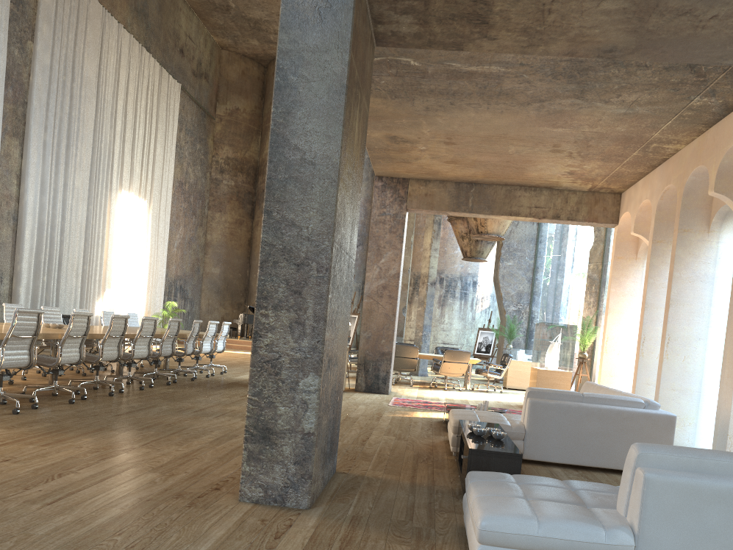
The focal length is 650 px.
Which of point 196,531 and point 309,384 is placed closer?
point 196,531

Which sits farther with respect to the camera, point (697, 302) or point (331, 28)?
point (697, 302)

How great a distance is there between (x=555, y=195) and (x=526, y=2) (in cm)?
748

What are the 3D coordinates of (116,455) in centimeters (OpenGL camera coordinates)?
(-189, -136, -476)

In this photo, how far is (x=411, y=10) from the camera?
4.57 metres

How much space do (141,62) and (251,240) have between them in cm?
930

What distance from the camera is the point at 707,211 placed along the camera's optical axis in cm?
842

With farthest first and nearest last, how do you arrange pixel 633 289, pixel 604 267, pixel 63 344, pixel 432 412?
pixel 604 267
pixel 633 289
pixel 432 412
pixel 63 344

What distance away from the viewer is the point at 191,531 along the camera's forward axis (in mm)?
3204

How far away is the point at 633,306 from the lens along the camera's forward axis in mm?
11189

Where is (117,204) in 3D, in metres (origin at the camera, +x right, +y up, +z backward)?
(-6.97, 1.95, -18.51)

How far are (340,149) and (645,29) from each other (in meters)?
2.23

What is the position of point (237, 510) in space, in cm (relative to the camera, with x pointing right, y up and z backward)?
(-76, -137, -363)

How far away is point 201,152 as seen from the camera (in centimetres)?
2529

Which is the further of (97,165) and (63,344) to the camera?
(97,165)

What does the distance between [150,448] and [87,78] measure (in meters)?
14.3

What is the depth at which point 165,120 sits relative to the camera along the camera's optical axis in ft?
70.8

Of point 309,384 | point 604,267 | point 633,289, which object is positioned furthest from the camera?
point 604,267

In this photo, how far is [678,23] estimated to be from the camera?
4.38m

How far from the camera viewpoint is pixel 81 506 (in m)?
3.44

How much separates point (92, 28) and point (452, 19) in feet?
49.4

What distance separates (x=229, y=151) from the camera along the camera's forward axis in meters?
26.8

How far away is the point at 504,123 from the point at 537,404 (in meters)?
3.93
